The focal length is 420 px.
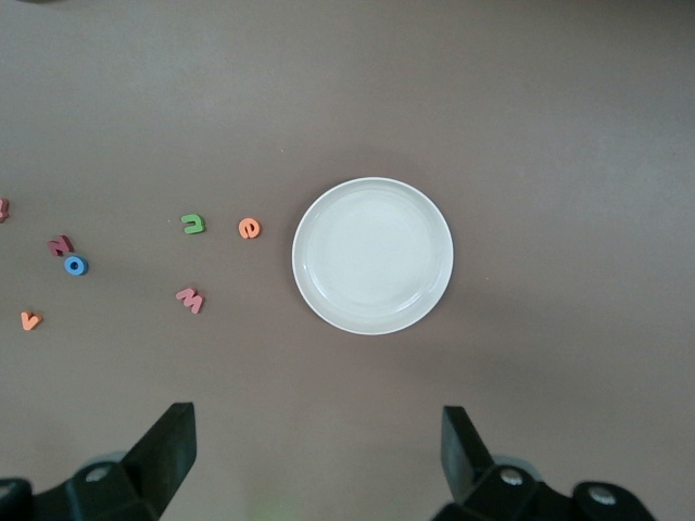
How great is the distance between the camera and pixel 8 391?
0.590 metres

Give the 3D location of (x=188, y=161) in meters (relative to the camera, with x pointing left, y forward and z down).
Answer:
(0.200, 0.518, -0.125)

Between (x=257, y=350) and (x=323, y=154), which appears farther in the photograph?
(x=257, y=350)

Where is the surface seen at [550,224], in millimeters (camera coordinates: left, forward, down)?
(-253, 530, -48)

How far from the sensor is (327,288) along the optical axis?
0.544 m

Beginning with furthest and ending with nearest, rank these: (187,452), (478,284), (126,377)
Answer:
(126,377)
(478,284)
(187,452)

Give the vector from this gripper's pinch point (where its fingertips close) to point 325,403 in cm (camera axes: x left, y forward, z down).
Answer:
(2.4, 42.4, 13.8)

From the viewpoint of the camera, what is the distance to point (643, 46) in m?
0.484

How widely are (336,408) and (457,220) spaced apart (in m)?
0.307

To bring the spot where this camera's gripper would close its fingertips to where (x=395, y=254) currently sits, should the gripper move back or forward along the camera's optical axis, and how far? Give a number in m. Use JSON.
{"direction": "forward", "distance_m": 0.371}

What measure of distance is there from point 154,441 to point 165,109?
48.1 cm

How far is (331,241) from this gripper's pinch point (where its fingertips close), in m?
0.378

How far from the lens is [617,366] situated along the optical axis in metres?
0.570

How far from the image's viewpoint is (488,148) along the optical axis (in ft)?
1.677

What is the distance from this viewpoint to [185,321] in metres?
0.565

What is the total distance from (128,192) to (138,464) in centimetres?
49.2

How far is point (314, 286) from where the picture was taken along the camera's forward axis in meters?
0.538

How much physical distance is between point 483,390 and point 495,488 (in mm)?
517

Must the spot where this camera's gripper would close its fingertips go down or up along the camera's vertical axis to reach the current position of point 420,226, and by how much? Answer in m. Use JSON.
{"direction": "up", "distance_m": 0.104}

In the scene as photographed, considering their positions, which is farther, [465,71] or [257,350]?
[257,350]

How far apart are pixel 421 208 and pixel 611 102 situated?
0.260m

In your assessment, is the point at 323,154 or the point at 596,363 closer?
the point at 323,154

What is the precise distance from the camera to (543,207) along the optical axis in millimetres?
526

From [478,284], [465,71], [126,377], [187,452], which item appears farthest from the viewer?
[126,377]

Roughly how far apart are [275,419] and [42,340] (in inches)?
13.31

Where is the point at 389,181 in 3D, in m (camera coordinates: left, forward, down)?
(-0.046, 0.500, -0.096)

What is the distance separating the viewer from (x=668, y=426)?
58.8 centimetres
